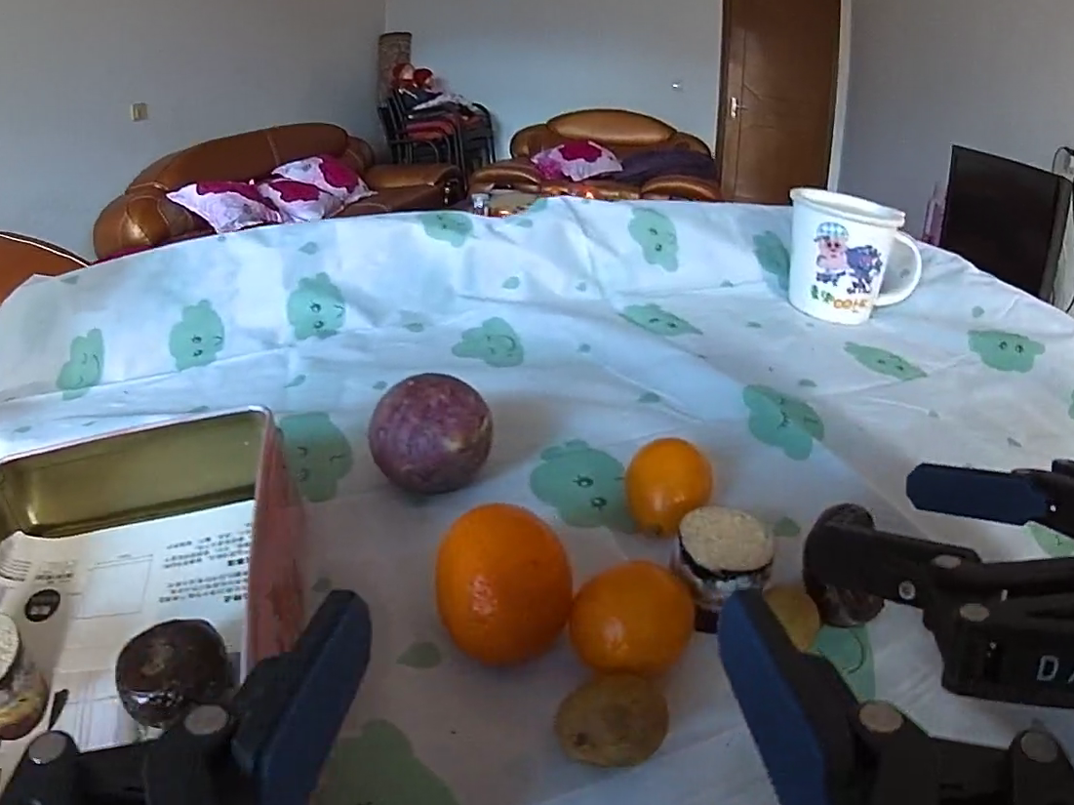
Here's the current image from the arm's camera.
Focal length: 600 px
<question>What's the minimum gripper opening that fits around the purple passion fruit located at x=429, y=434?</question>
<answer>5 centimetres</answer>
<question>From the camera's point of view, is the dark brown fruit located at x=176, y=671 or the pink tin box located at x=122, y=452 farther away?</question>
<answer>the pink tin box</answer>
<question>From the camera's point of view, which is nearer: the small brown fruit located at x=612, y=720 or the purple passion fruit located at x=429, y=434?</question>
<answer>the small brown fruit</answer>
